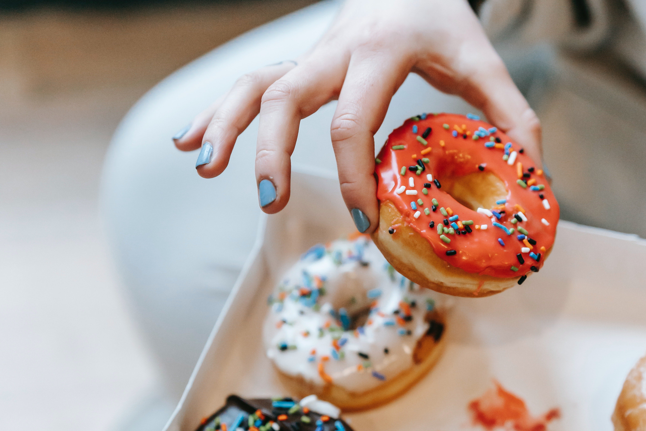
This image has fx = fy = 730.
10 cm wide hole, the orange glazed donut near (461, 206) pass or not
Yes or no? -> Yes
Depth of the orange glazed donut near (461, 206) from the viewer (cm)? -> 30.6
